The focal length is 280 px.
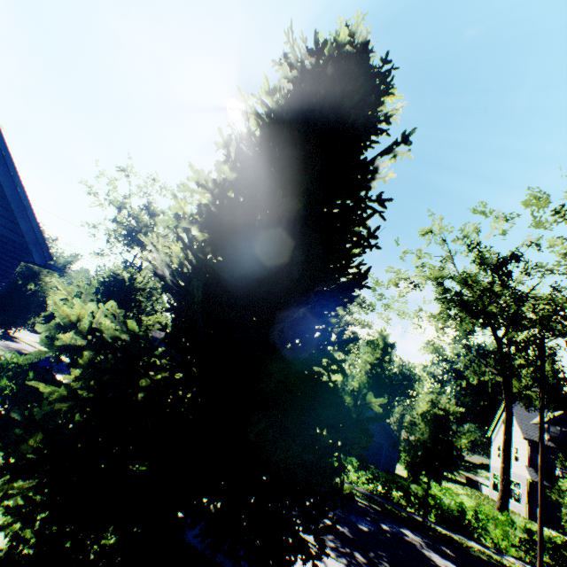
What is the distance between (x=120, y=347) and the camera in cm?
411

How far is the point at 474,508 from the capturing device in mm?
16734

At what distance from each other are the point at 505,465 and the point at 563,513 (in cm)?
671

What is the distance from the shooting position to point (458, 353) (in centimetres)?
7344

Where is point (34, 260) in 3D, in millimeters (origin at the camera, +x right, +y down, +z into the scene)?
(-5941, -561, 6777)

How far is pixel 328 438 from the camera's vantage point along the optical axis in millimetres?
4223

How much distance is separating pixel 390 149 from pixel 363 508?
55.6ft

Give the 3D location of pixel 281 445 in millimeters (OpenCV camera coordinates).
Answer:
(-26, 1879, 3295)

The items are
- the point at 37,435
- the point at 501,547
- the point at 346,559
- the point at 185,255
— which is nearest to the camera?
the point at 37,435

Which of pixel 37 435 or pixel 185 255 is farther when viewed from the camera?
pixel 185 255

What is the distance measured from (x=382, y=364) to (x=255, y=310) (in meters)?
62.1

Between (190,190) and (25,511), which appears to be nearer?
(25,511)

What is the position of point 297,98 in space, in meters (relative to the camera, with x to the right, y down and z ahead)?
(0.29, -3.96, 6.08)

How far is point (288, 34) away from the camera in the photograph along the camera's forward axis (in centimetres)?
761

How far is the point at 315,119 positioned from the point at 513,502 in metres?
41.3

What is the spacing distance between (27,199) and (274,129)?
584 centimetres

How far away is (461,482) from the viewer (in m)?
42.9

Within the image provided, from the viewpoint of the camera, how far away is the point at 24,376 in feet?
34.8

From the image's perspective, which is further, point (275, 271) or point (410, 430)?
point (410, 430)

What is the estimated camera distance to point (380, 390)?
190 ft

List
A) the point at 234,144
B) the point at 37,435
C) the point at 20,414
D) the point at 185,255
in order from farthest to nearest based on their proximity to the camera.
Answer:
the point at 234,144 → the point at 185,255 → the point at 20,414 → the point at 37,435

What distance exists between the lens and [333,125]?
6.27 meters

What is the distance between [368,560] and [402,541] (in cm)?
418
